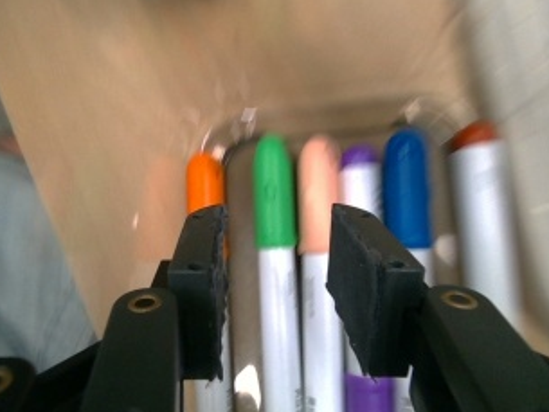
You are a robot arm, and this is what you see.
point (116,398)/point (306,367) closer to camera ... point (116,398)
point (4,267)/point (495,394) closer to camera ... point (495,394)
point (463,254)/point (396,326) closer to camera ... point (396,326)
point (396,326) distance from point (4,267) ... 24.1 cm
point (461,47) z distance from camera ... 17.7 cm
